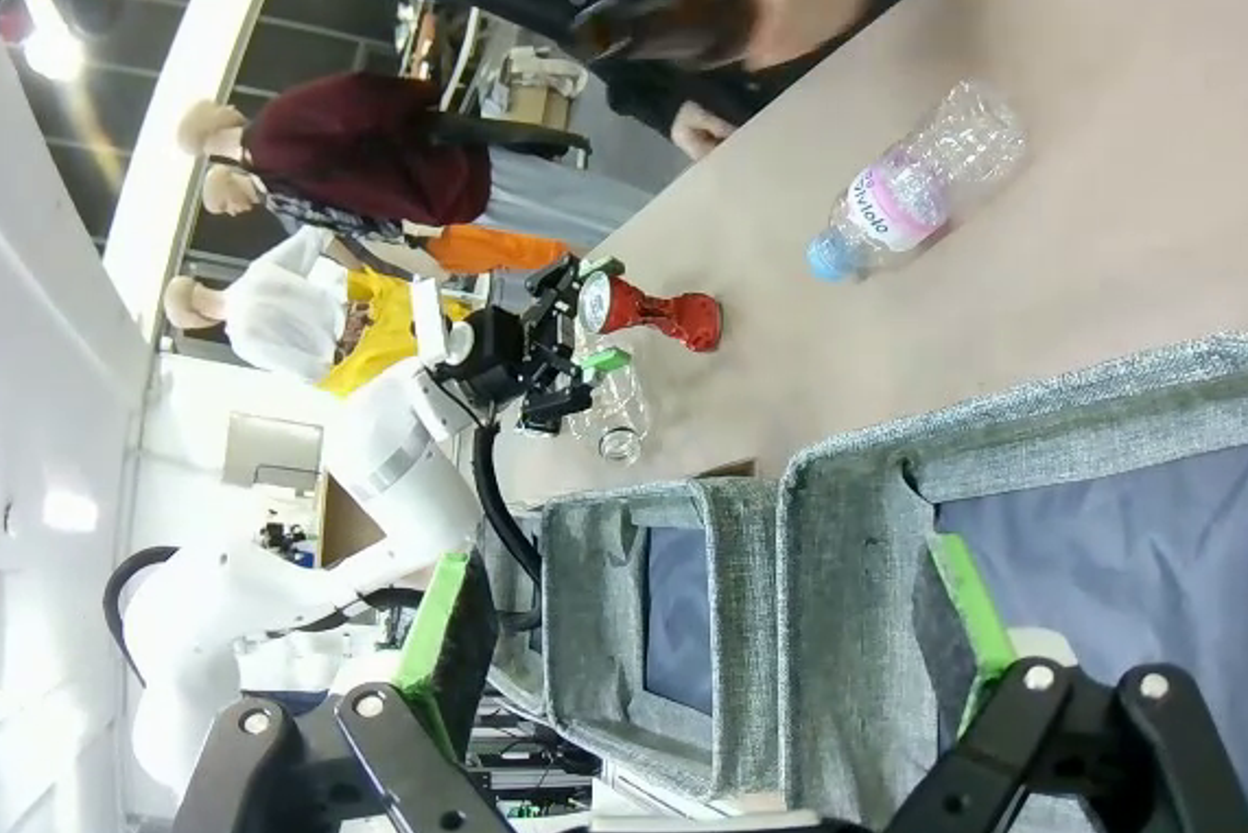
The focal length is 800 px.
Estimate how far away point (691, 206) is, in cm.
79.3
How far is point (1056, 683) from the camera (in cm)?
9.5
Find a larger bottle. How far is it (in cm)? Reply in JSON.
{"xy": [929, 176], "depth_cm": 43.2}
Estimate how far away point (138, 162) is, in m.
3.797
